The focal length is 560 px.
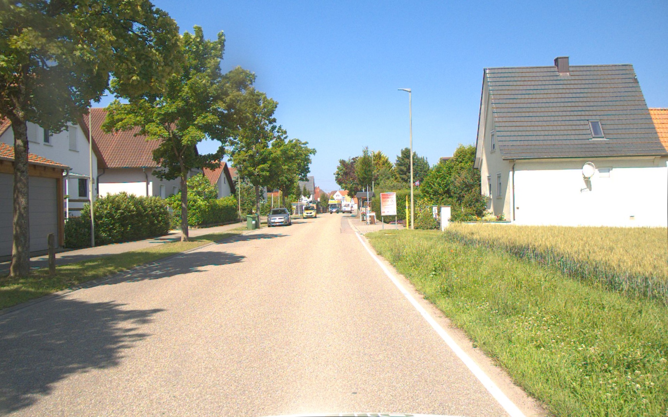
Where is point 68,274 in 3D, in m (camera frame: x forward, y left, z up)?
(13.03, 6.30, -1.53)

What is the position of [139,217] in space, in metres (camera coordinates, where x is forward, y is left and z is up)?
(29.63, 10.55, -0.60)

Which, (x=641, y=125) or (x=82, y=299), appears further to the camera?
(x=641, y=125)

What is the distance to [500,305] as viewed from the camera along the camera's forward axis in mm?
7374

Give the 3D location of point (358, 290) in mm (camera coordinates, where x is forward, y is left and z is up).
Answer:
(10423, -359, -1506)

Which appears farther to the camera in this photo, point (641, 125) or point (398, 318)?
point (641, 125)

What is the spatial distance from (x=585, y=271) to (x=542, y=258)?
1.98 m

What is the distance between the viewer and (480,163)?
131ft

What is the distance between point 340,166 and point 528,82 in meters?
43.5

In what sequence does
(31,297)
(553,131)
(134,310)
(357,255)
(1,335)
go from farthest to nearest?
1. (553,131)
2. (357,255)
3. (31,297)
4. (134,310)
5. (1,335)

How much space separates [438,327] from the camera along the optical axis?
7335mm

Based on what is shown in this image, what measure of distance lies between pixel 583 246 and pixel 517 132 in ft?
76.8

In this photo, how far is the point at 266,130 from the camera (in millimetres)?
50392

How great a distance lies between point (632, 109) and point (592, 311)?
3211 cm

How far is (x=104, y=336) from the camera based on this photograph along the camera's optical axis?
22.3ft

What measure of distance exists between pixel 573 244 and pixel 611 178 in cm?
2359

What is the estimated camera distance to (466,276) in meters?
11.2

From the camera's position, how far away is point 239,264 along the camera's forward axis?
15403mm

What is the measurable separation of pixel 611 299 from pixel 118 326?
7165 millimetres

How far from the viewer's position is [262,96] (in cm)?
4972

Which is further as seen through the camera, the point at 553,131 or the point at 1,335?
the point at 553,131

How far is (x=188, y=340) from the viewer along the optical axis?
6384 mm

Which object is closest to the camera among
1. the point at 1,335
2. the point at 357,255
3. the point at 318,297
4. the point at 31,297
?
the point at 1,335
